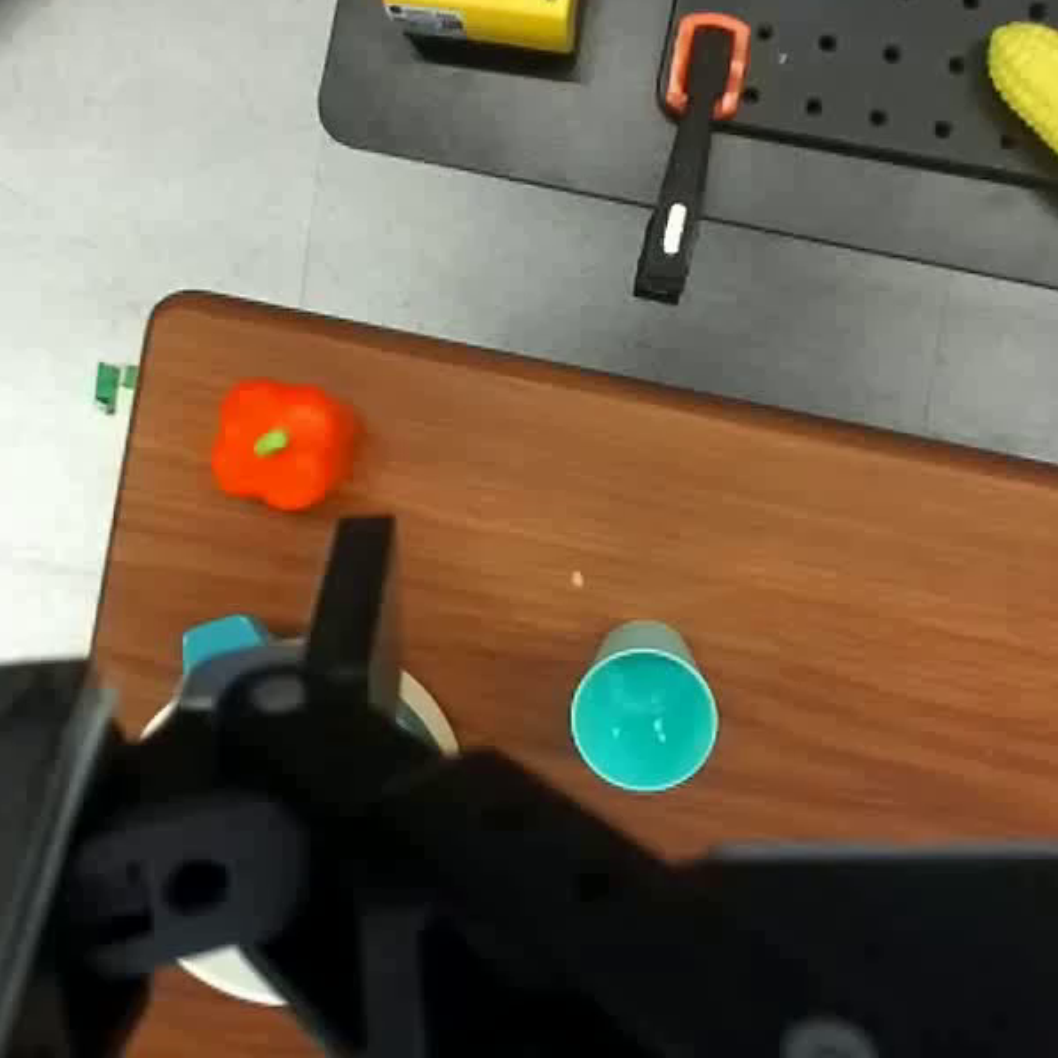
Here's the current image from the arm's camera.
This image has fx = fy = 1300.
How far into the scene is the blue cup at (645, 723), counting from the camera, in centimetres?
45.4 cm
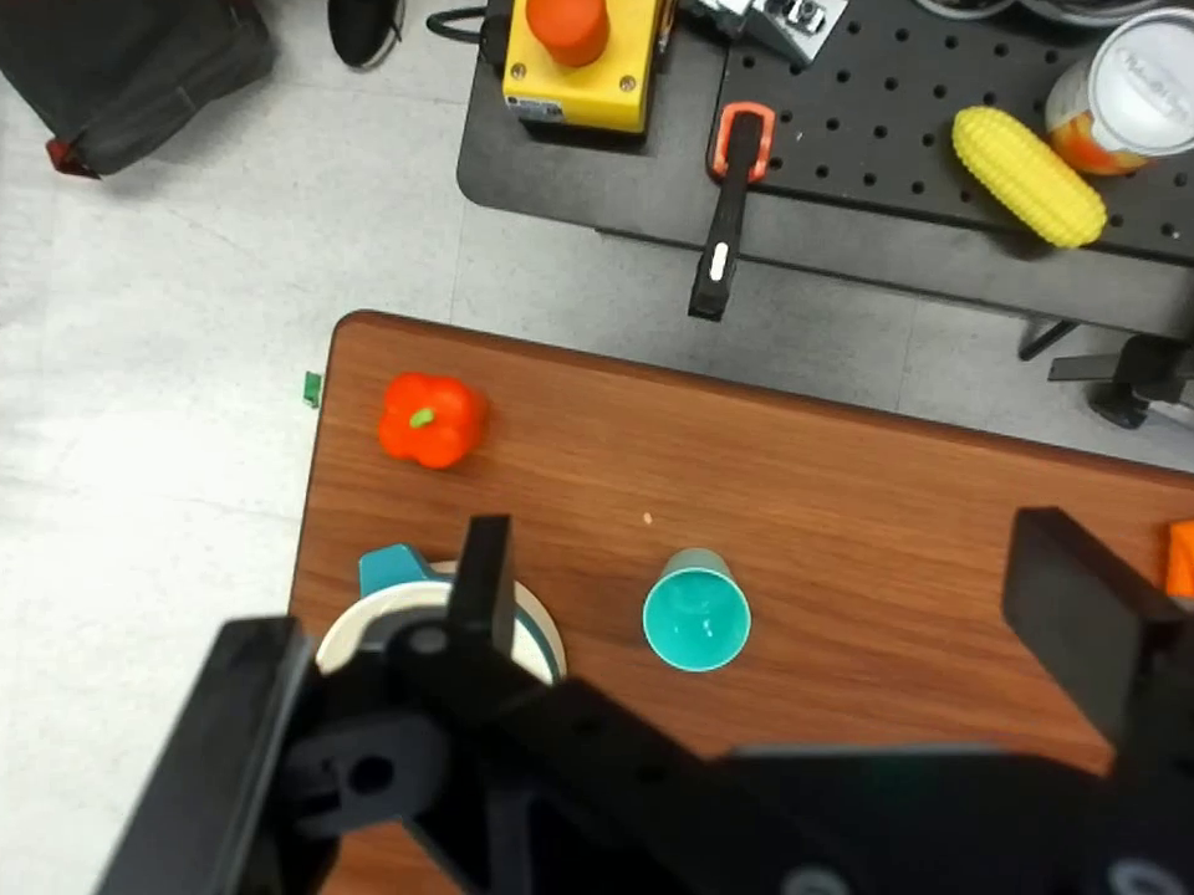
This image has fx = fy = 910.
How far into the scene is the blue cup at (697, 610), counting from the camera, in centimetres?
43.4 cm
